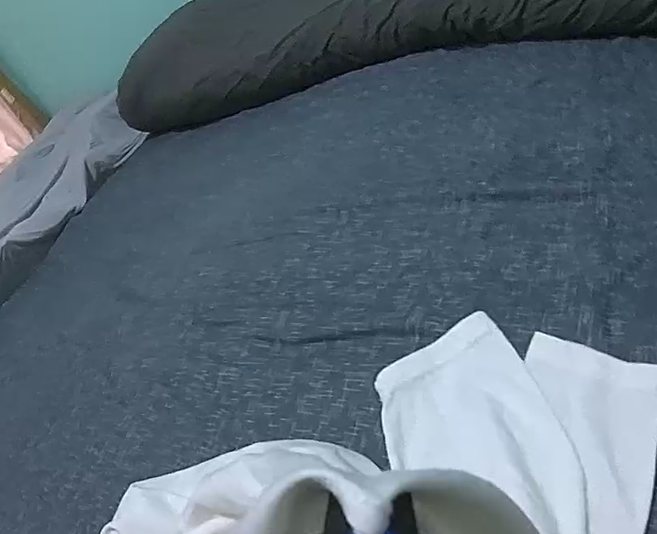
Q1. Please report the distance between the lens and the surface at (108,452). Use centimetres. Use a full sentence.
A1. Along the camera's viewing axis, the surface at (108,452) is 47 cm out.

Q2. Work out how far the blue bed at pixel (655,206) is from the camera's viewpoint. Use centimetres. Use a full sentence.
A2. From the lens, the blue bed at pixel (655,206) is about 38 cm away.

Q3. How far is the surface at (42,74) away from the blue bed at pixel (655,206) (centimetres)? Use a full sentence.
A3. A string stretched from the surface at (42,74) to the blue bed at pixel (655,206) would measure 197 cm.

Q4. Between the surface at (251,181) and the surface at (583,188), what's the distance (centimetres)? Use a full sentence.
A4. The Euclidean distance from the surface at (251,181) to the surface at (583,188) measures 48 cm.

